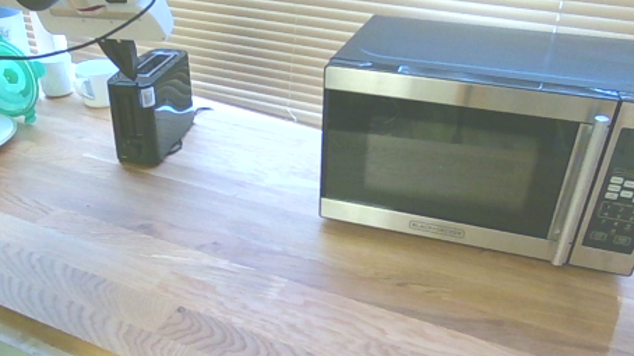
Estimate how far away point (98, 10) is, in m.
0.770
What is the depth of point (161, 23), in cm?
76.1
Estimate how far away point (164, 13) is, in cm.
76.5
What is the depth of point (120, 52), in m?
0.845
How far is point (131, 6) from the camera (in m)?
0.734
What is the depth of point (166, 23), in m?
0.774
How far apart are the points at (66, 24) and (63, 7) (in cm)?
3.1
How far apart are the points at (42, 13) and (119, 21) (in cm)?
11.9
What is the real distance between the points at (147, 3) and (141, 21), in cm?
4.0
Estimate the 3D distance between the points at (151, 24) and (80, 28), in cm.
12.1
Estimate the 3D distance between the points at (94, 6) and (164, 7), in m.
0.092
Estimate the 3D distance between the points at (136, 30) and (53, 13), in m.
0.123
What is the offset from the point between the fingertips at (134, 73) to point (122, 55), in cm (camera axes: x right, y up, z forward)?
-0.5, 1.8, -5.0
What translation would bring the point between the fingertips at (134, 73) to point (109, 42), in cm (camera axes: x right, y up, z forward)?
-1.8, 3.2, -6.9
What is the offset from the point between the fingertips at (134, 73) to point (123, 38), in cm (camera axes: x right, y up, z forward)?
0.8, 3.5, -8.4
